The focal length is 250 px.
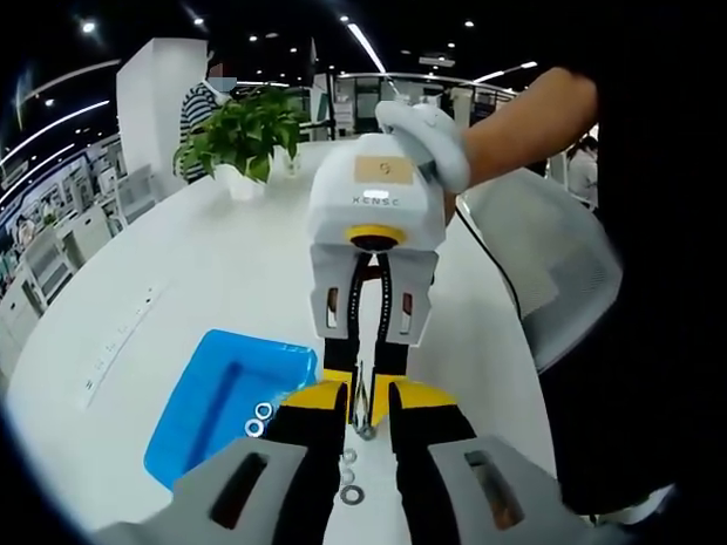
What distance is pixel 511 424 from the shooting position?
0.576 ft

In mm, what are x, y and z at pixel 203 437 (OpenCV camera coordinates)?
(-156, 161, 162)

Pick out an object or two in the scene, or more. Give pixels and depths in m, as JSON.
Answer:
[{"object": "potted plant", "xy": [246, 142], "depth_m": 0.518}]

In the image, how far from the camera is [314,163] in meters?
1.00

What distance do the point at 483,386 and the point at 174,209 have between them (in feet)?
3.27

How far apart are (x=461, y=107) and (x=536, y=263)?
222.41 inches

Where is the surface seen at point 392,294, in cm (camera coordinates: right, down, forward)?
(1.9, 1.4, 16.0)

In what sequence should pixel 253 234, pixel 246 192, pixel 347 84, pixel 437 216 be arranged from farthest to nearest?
pixel 347 84, pixel 246 192, pixel 253 234, pixel 437 216

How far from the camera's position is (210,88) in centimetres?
94.7

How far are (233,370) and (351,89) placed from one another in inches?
250.55

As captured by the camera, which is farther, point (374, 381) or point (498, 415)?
point (498, 415)

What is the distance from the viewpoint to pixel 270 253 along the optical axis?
16.54 inches

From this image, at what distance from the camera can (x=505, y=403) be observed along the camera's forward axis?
0.20 meters

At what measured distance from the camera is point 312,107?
5.385ft

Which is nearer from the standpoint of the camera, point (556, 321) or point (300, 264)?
point (556, 321)

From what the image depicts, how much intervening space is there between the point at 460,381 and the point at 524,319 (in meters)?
0.15

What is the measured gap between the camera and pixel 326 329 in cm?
16.1

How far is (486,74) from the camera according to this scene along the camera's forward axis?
3.73 meters
